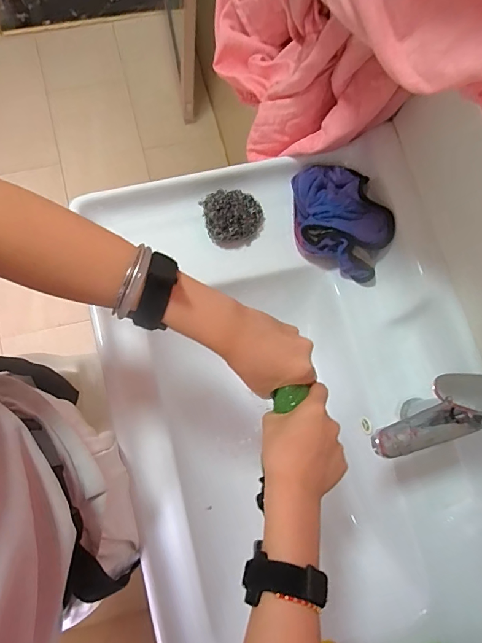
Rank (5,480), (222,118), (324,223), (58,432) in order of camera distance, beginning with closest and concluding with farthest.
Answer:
(5,480) → (58,432) → (324,223) → (222,118)

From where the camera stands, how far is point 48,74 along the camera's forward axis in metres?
1.609

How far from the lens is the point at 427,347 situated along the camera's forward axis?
0.571m

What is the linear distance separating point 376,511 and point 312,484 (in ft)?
1.030

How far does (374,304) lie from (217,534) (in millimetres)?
396

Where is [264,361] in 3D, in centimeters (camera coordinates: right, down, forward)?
(2.0, 3.7, 35.6)

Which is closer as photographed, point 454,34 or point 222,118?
point 454,34

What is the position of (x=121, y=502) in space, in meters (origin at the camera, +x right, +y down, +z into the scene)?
(-0.130, 0.200, 0.414)

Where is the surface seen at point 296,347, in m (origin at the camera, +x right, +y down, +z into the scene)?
(0.049, 0.026, 0.367)

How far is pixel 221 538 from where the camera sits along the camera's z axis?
20.75 inches

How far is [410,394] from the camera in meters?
0.570

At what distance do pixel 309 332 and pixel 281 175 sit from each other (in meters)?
0.234

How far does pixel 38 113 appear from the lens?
164.7cm

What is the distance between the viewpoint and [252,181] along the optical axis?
0.616 metres

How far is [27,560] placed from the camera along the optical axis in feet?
0.747

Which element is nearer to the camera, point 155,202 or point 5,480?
point 5,480

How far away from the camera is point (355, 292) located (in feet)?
2.009

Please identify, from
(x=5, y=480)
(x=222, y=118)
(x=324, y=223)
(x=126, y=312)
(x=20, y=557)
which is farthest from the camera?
(x=222, y=118)

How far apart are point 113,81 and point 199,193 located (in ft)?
4.524

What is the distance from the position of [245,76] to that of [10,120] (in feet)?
4.534

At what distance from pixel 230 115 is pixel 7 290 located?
0.987 meters

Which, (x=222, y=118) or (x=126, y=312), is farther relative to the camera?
(x=222, y=118)

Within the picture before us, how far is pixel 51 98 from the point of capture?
64.06 inches
